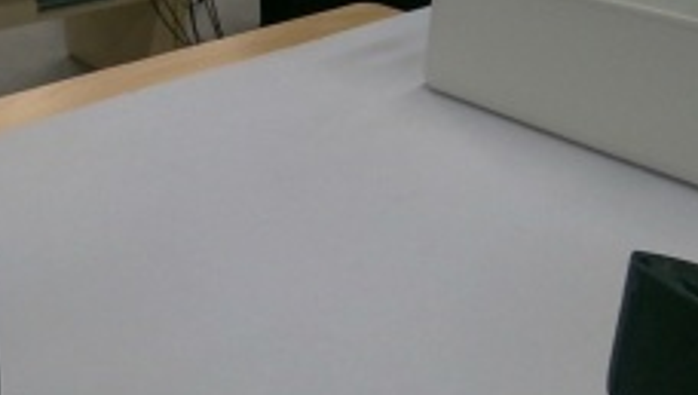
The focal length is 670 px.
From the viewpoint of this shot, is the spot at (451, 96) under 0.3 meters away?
No.
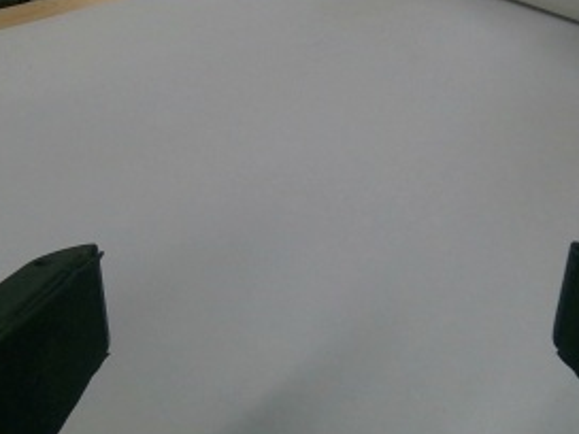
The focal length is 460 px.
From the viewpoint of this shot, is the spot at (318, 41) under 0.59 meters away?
Yes.
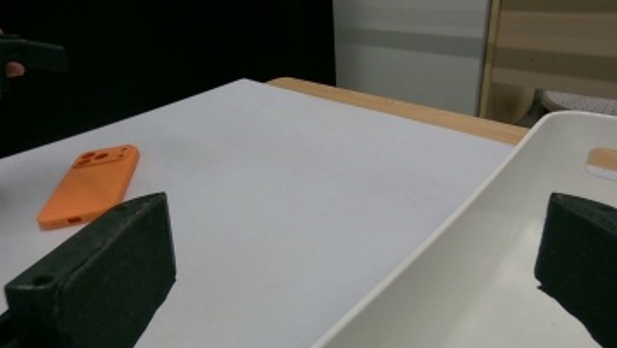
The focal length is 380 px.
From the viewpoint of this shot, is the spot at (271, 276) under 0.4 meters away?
Yes.
